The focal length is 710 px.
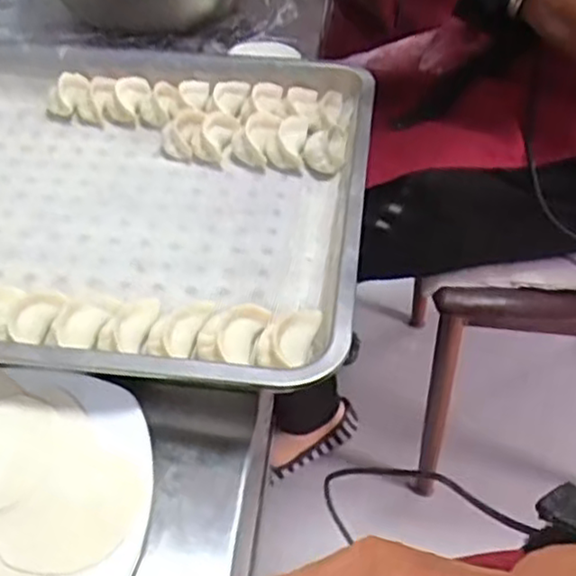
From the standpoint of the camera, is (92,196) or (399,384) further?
(399,384)

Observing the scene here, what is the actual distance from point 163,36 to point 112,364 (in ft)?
1.675

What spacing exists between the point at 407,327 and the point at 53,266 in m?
0.882

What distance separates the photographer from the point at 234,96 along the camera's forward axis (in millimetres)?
675

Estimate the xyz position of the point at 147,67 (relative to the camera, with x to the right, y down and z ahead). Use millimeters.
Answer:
(-135, -212, 690)

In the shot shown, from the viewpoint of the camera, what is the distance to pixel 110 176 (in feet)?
2.017

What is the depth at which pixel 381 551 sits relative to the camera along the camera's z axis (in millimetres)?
196

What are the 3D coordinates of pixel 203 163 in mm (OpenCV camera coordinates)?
(-74, -109, 628)

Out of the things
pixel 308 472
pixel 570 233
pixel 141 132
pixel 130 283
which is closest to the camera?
pixel 130 283

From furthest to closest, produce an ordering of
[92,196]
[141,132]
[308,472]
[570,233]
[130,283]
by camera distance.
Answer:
[308,472] > [570,233] > [141,132] > [92,196] > [130,283]

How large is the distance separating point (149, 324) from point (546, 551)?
299 millimetres

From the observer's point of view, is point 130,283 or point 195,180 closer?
point 130,283

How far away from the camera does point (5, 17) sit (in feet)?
2.878

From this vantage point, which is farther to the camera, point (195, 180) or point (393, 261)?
point (393, 261)

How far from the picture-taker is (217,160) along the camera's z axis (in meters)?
0.624

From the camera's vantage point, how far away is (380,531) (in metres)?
1.083

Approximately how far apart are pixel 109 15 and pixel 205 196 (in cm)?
32.7

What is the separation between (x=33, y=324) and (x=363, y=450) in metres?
0.767

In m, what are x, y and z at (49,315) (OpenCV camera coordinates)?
(-0.158, 0.018, 0.477)

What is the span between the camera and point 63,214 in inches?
22.68

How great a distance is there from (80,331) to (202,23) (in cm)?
50.1

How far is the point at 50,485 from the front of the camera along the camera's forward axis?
1.256ft

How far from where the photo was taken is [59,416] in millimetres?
414
